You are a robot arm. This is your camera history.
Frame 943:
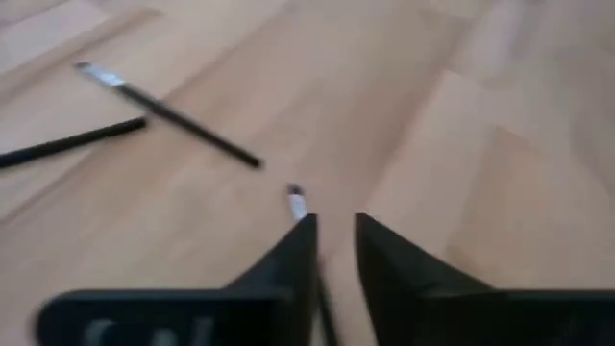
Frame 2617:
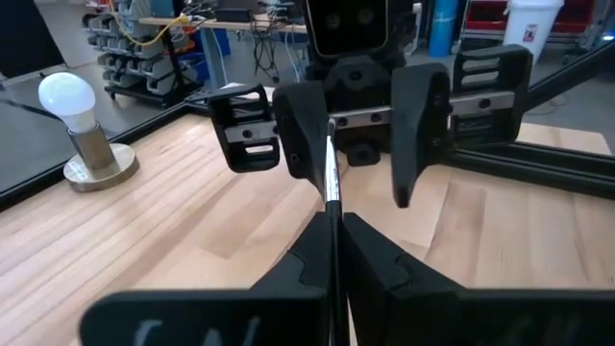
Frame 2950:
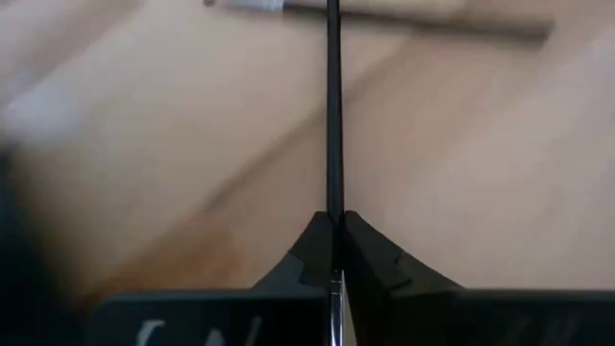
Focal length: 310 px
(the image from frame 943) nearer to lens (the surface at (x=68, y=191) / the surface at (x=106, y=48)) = The surface at (x=68, y=191)
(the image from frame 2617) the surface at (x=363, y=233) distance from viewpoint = 3.4 in
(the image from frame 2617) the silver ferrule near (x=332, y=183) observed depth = 4.4 in
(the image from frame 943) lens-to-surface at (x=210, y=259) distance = 5.6 in
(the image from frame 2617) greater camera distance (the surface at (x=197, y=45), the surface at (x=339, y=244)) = The surface at (x=197, y=45)
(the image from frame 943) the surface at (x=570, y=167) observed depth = 7.6 in
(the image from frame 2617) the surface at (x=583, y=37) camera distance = 111.7 in
